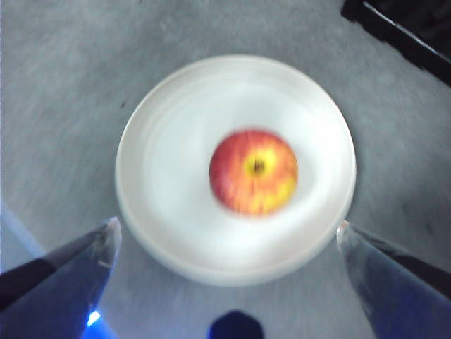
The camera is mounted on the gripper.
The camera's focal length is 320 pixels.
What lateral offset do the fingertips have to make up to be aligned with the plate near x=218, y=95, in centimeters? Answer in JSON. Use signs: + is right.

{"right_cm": -1.2}

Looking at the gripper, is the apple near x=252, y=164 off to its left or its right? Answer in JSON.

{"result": "right"}

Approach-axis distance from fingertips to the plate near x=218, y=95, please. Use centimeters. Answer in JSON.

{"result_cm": 20.2}

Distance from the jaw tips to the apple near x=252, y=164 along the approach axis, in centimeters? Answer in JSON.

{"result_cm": 9.3}

